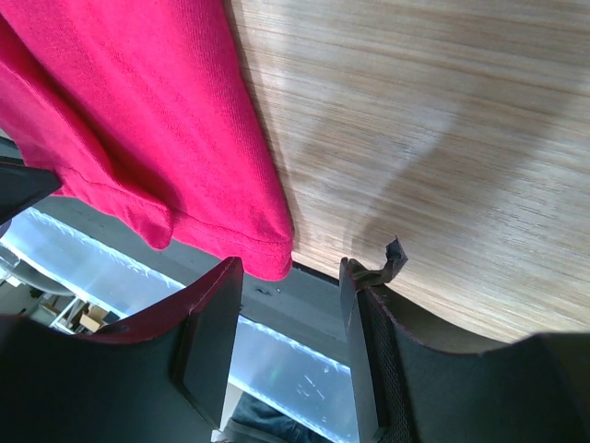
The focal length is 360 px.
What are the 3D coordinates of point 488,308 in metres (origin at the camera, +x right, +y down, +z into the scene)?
(0.074, 0.034, 0.139)

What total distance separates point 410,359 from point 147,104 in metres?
0.13

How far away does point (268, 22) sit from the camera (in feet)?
0.30

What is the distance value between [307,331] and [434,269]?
5.20 inches

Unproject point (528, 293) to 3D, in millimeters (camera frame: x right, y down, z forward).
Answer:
(79, 25, 122)

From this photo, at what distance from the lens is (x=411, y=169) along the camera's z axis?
0.347 feet

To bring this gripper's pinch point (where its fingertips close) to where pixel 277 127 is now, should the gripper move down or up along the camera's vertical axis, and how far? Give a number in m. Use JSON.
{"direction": "up", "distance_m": 0.049}

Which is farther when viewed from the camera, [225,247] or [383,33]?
[225,247]

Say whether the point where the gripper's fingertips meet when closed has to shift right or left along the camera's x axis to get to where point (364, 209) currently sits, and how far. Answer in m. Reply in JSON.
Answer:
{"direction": "right", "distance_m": 0.027}

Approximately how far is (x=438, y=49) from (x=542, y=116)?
0.03 metres

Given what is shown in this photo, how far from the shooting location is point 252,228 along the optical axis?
16.0 centimetres

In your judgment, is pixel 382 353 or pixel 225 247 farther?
pixel 225 247

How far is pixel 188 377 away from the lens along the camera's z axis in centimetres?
7.7

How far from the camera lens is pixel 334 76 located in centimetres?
9.5

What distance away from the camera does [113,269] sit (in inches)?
15.50

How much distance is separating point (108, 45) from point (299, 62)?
72mm

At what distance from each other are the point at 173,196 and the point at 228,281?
0.251 feet

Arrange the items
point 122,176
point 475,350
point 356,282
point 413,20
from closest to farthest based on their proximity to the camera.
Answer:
point 475,350
point 413,20
point 356,282
point 122,176

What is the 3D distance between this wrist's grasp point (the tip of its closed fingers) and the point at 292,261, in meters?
0.04

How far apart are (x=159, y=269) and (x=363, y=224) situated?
0.22m

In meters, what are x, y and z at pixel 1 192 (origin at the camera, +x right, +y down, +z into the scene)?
(-0.174, -0.017, 0.211)

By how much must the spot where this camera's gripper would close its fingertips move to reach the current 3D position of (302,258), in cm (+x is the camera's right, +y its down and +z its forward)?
(0.6, 0.1, 3.2)

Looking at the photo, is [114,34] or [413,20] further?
[114,34]

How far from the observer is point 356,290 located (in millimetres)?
112

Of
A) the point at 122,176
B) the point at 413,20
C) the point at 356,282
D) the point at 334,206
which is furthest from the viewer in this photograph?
the point at 122,176

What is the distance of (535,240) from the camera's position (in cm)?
10.4

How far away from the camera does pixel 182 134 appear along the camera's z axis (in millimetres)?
139
